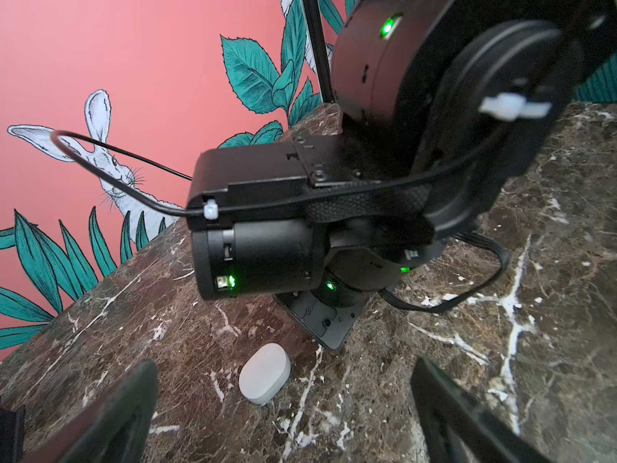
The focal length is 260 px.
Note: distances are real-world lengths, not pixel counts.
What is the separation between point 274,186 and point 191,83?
0.61 meters

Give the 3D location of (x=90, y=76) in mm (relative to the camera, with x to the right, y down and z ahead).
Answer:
(-407, -270, 435)

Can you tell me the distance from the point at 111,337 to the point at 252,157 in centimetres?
45.5

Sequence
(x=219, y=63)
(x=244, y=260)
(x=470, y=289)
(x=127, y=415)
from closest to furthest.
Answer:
(x=127, y=415)
(x=244, y=260)
(x=470, y=289)
(x=219, y=63)

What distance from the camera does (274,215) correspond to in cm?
10.7

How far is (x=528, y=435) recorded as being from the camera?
22.8 centimetres

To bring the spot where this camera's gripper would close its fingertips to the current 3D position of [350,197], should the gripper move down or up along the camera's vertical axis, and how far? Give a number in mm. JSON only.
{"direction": "up", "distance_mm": 60}

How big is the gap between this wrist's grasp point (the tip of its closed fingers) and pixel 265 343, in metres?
0.26

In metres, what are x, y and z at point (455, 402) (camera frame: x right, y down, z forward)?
(0.040, 0.044, 0.078)

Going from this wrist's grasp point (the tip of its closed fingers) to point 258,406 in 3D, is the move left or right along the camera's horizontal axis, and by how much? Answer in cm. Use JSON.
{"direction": "left", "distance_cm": 4.5}

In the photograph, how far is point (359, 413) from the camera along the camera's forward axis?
0.854 feet

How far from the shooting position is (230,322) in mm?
365

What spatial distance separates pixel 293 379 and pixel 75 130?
1.826 ft

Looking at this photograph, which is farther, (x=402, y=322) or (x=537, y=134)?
(x=402, y=322)

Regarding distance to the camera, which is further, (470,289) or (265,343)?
(265,343)

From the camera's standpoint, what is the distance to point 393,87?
0.08 metres

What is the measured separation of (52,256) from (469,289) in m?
0.70

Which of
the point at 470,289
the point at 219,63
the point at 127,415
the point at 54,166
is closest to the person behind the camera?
the point at 127,415

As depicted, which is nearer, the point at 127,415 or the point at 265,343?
the point at 127,415

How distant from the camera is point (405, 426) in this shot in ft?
0.81

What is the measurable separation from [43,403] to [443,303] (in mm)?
562

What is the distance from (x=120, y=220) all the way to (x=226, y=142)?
315 mm

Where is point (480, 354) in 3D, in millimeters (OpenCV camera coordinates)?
(162, 110, 271)

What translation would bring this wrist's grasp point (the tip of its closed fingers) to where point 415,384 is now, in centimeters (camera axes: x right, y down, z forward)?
(4.9, 0.4, 0.5)

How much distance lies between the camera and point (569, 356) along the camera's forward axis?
256mm

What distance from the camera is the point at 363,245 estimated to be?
0.12m

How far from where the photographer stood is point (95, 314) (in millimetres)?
446
